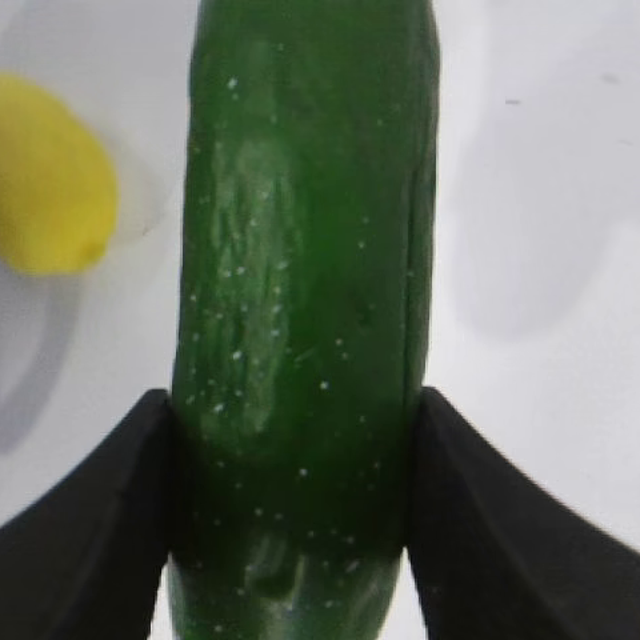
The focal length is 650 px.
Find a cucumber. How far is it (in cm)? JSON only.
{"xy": [306, 280], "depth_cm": 9.7}
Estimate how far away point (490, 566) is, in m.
0.073
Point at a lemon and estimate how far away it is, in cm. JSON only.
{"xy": [30, 174], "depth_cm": 21.4}
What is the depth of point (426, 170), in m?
0.109
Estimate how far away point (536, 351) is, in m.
0.235
